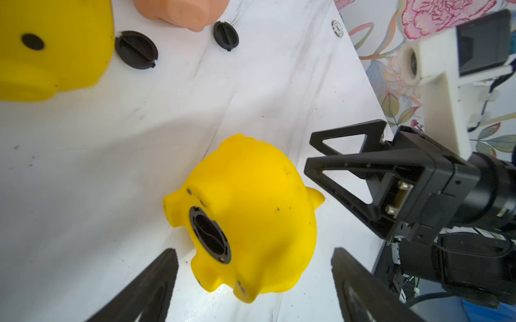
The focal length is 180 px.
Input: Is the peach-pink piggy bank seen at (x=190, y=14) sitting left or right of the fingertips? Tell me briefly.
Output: I'm going with left.
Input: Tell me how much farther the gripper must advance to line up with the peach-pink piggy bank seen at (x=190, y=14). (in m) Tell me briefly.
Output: 0.137 m from the fingertips.
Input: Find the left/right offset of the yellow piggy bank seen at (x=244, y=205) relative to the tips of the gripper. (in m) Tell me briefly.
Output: It's 0.007 m left.
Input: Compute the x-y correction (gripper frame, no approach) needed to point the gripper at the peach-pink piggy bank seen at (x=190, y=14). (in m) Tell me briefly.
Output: Shift 0.058 m left and 0.122 m up.
